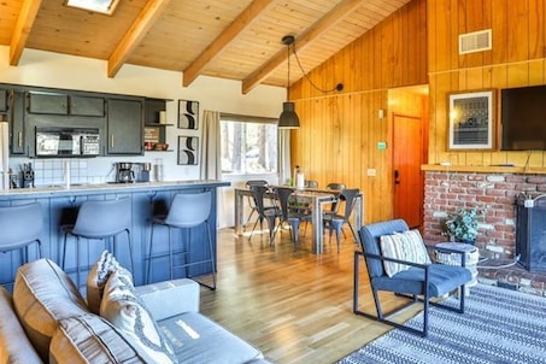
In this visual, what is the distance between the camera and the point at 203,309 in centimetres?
378

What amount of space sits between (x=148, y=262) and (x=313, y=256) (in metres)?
2.21

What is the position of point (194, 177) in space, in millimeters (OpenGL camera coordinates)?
(-1358, 84, -7318)

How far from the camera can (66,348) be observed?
117 centimetres

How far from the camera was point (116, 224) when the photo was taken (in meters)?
3.71

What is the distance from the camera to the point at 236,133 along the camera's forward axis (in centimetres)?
818

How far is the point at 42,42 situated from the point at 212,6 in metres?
2.28

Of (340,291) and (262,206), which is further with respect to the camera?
(262,206)

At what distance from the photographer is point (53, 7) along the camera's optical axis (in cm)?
491

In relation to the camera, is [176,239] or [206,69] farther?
[206,69]

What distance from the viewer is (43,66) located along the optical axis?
5.71 m

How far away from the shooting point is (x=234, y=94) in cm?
789

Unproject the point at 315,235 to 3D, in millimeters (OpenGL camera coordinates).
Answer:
(595, -738, -5722)

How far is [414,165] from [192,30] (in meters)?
4.65

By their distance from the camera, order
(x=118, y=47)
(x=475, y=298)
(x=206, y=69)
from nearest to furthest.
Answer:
1. (x=475, y=298)
2. (x=118, y=47)
3. (x=206, y=69)

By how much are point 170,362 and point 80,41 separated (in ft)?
17.8

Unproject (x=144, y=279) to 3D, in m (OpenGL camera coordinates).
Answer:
(-1.29, -0.97, -4.28)

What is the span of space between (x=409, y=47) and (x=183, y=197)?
4.62 meters

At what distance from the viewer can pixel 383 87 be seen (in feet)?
22.8

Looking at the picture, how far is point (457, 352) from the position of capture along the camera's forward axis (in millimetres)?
2881

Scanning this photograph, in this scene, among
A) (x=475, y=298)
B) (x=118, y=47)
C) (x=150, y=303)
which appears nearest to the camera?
(x=150, y=303)

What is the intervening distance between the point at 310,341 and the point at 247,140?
567 centimetres

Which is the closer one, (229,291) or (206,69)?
(229,291)
